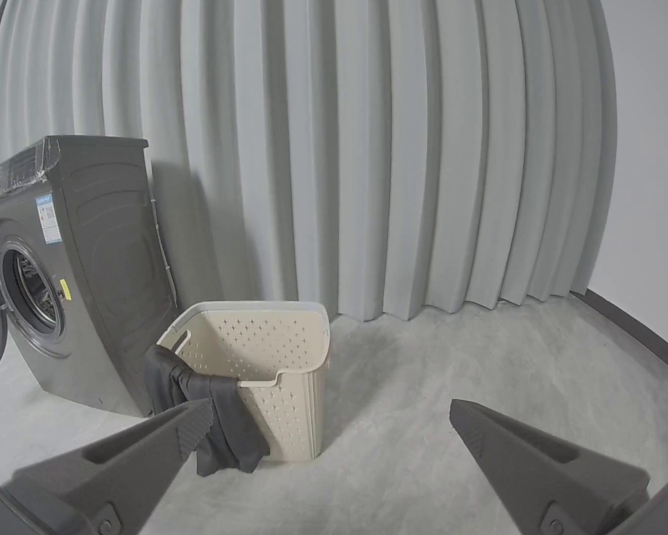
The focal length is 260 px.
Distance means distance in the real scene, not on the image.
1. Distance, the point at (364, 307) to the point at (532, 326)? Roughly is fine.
87 centimetres
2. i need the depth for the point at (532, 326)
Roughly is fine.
108 centimetres
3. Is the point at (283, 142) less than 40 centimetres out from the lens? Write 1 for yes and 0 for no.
0
